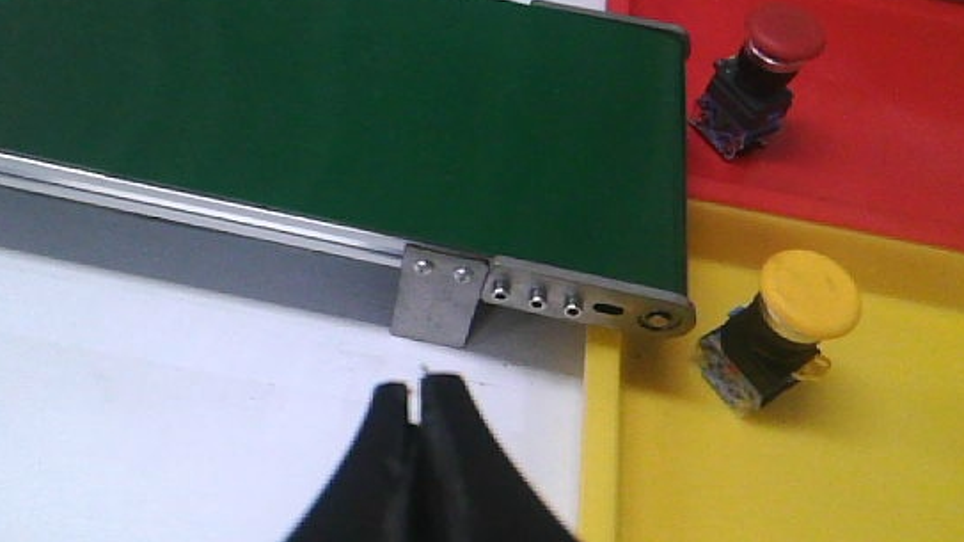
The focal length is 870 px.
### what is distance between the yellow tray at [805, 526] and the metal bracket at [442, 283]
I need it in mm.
175 mm

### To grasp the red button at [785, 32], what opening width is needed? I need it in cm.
3.5 cm

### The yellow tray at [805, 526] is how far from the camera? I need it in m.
0.353 m

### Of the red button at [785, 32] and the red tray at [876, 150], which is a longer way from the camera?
the red tray

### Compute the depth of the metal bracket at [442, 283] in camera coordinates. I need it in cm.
34.6 cm

